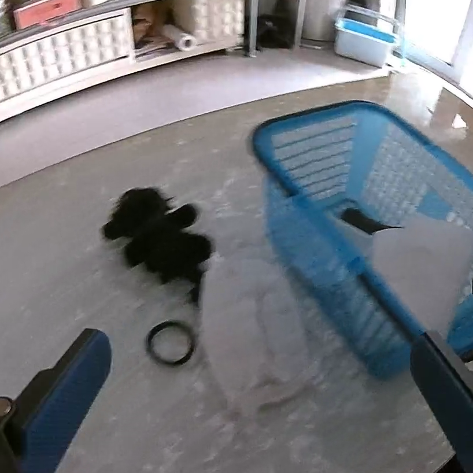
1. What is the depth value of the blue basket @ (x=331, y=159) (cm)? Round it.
approx. 38 cm
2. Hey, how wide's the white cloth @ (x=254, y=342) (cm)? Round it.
approx. 10 cm
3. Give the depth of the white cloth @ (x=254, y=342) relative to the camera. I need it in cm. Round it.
approx. 31 cm
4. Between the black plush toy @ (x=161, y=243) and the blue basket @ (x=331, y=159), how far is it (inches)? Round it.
approx. 8 in
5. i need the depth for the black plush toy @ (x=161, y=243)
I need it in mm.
approx. 327 mm
